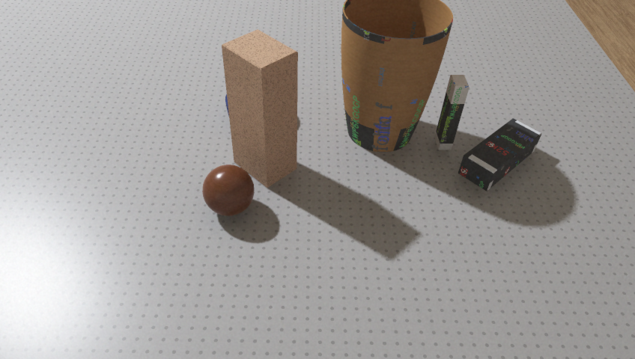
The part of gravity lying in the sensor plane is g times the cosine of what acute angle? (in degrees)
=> 44 deg
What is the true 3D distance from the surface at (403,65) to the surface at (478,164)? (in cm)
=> 12 centimetres
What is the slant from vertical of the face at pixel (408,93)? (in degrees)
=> 5 deg
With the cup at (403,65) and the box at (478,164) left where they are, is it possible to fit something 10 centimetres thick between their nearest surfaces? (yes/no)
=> no
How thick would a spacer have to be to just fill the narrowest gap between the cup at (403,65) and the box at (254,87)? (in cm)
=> 6 centimetres
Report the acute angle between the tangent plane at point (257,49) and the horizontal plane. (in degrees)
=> 0 deg
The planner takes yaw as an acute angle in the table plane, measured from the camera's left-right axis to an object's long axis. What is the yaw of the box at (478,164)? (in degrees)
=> 43 deg
